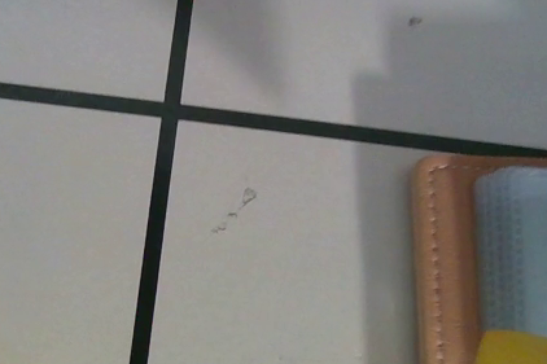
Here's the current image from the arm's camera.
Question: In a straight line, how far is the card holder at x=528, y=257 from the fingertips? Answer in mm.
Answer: It's 69 millimeters.

